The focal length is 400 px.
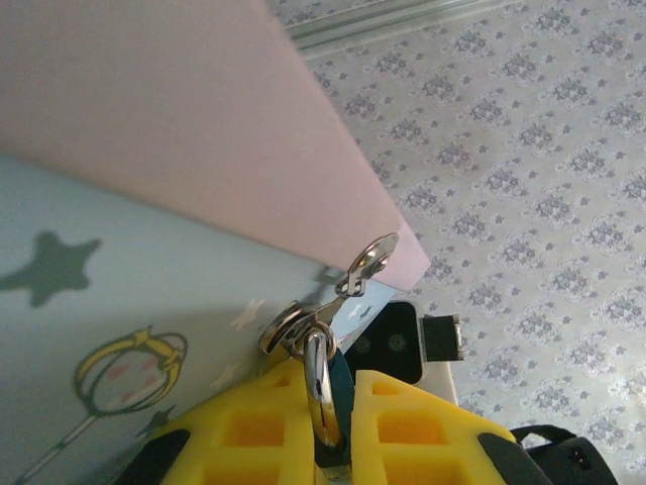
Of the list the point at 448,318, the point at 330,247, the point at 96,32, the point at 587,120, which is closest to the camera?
the point at 96,32

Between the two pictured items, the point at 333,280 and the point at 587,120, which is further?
the point at 587,120

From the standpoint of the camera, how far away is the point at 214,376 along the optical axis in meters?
0.07

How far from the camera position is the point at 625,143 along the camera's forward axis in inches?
23.77

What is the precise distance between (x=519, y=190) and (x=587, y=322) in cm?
22.9

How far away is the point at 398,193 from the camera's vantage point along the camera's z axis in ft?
2.14

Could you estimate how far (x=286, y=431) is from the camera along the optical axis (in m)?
0.06

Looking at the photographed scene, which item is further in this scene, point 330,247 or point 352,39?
point 352,39

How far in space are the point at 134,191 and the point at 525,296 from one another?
0.68 metres

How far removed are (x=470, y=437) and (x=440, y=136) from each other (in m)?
0.64

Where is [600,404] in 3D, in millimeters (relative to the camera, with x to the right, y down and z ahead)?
(415, 246, 597)

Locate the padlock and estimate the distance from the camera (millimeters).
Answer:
(340, 376), 84 millimeters

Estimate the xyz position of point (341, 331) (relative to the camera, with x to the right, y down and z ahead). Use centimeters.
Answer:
(0.4, 2.7, 12.1)

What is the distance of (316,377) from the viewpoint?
2.71 inches

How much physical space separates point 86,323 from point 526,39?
761 mm

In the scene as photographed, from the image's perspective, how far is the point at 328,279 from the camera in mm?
77

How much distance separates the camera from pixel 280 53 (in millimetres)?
39

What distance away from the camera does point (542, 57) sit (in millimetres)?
626
